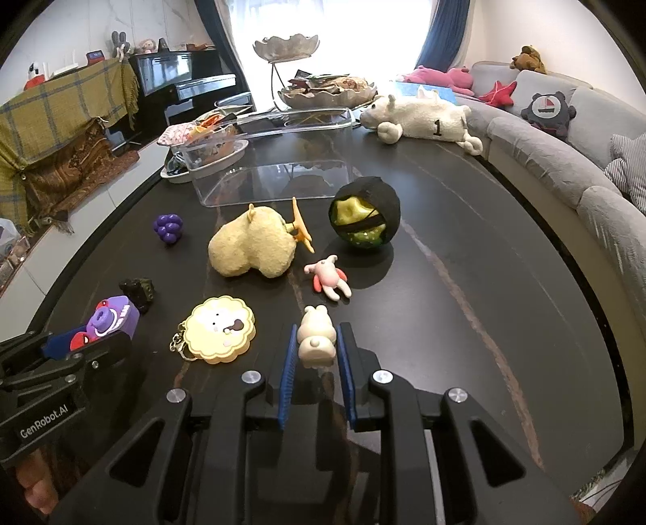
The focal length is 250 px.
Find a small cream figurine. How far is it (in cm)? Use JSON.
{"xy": [317, 334], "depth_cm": 11.2}
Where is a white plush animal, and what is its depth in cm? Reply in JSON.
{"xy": [424, 115], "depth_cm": 44.3}
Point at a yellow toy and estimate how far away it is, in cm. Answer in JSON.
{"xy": [259, 239], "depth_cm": 19.0}
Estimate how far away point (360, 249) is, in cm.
22.9
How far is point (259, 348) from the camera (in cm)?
16.5
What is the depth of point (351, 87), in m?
0.527
